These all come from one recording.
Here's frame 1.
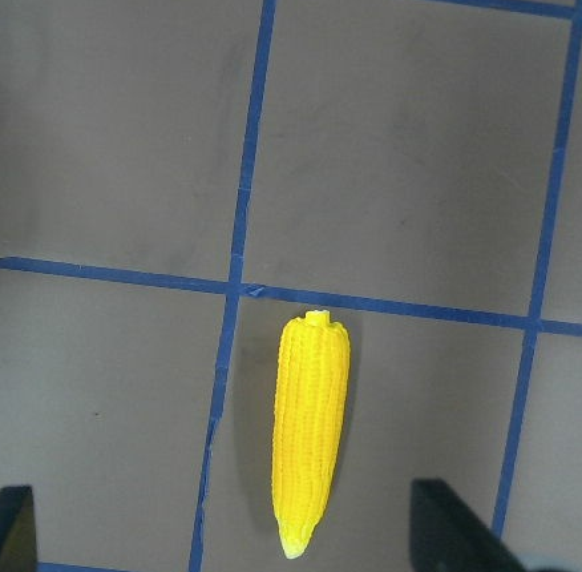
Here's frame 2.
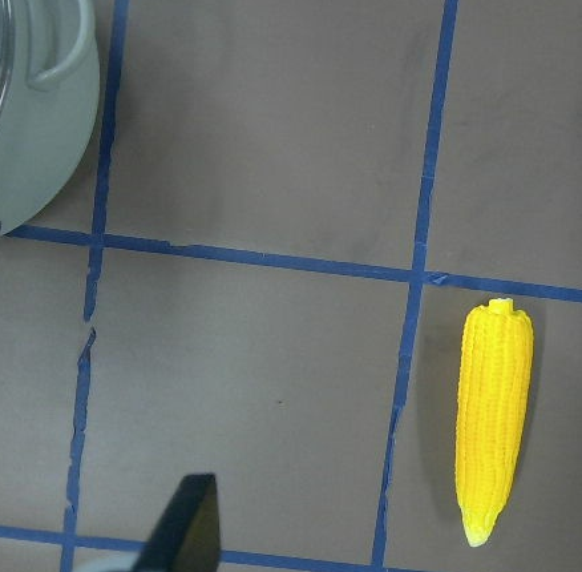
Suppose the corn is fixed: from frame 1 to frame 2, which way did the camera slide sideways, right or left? left
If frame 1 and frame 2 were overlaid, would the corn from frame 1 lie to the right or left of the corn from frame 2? left
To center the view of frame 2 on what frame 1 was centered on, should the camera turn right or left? right
